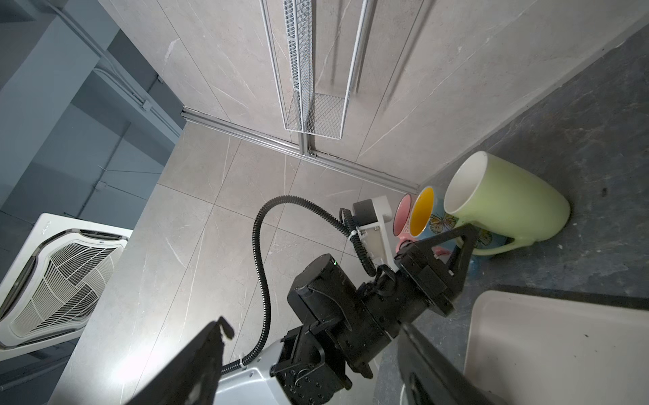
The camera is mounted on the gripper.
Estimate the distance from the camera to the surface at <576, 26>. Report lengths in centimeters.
29.3cm

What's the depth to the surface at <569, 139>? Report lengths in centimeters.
28.8cm

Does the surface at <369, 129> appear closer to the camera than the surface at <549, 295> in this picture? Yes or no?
no

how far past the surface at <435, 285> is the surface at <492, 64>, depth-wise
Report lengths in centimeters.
13.7cm

